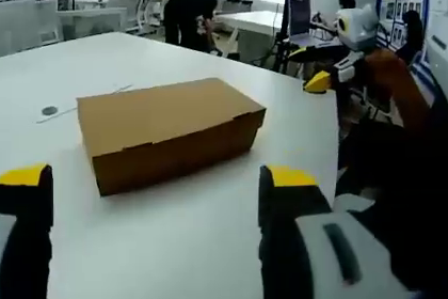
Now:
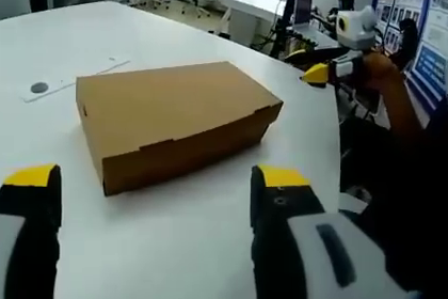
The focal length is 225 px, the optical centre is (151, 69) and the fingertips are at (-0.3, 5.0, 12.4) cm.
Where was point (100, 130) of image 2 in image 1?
[94, 140]
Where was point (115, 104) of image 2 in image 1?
[107, 117]
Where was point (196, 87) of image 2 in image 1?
[181, 100]
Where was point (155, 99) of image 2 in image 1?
[142, 112]
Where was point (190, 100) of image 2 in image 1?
[173, 111]
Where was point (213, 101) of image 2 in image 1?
[195, 111]
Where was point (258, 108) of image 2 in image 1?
[237, 115]
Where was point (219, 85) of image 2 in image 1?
[203, 97]
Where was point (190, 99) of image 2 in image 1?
[173, 110]
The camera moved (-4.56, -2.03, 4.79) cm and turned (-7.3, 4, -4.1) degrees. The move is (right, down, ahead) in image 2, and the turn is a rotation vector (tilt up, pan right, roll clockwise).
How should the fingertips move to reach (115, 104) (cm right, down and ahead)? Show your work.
Same point in image 1: (107, 117)
Lens distortion: small
Without the rotation = (107, 117) rotated by (7.3, -4, 4.1) degrees = (89, 84)
Shift in x = 89 - 115 = -26 px
Pixels from centre = 89 - 151 = -62 px
Depth = (focal length * move right - pixels from centre * move ahead) / shift = (225 * (-4.56) - (-62) * 4.79) / (-26) = (-1026 - (-296.98)) / (-26) = -729.02 / (-26) = 28.0 cm
Right of the camera = (x - centre x) * depth / focal length = (115 - 151) * 28.0 / 225 = -4.5 cm
Down from the camera = (y - centre y) * depth / focal length = (104 - 69) * 28.0 / 225 = 4.4 cm
Offset = (right, down, depth) - fingertips = (-4.5, 4.4, 28.0) - (-0.3, 5.0, 12.4) = (-4.2, -0.6, 15.6) cm
Between the fingers? no
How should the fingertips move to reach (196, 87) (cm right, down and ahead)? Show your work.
Same point in image 1: (181, 100)
Lens distortion: small
Without the rotation = (181, 100) rotated by (7.3, -4, 4.1) degrees = (164, 73)
Shift in x = 164 - 196 = -32 px
Pixels from centre = 164 - 151 = 13 px
Depth = (focal length * move right - pixels from centre * move ahead) / shift = (225 * (-4.56) - 13 * 4.79) / (-32) = (-1026 - 62.27) / (-32) = -1088.27 / (-32) = 34.0 cm
Right of the camera: about 7.1 cm
Down from the camera: about 2.7 cm
Offset = (right, down, depth) - fingertips = (7.1, 2.7, 34.0) - (-0.3, 5.0, 12.4) = (7.4, -2.3, 21.6) cm
Between the fingers? no
